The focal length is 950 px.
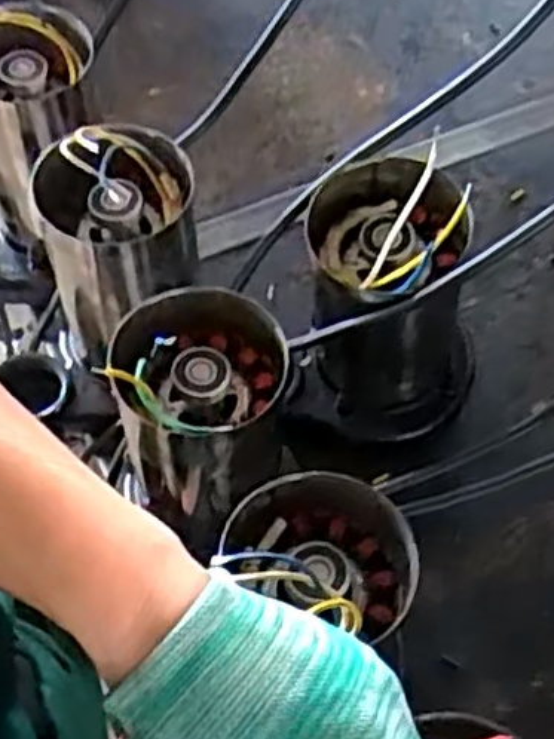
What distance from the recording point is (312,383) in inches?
26.75

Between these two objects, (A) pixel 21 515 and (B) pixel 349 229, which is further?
(B) pixel 349 229

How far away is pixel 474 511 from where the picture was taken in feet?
2.06

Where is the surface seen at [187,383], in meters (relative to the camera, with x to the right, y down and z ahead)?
(-0.047, 0.009, 0.506)

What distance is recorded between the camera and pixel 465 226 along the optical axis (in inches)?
21.19

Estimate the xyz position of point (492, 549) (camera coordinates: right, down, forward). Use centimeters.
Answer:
(14.2, 12.0, 61.6)

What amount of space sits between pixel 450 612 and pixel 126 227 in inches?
12.12

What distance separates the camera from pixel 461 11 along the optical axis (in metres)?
0.88

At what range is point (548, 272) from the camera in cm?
75.8

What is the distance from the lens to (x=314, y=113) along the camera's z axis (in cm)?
84.8

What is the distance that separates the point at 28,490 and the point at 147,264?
254 mm

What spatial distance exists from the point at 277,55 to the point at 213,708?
69.5 centimetres

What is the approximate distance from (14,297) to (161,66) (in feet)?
0.92

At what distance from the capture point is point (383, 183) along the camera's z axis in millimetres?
581

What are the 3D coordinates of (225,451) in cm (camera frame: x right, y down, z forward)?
(-3.1, 5.1, 56.9)

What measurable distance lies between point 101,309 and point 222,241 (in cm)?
18.7

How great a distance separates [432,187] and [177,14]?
457mm

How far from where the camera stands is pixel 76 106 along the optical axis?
0.62m

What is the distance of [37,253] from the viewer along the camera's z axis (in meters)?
0.70
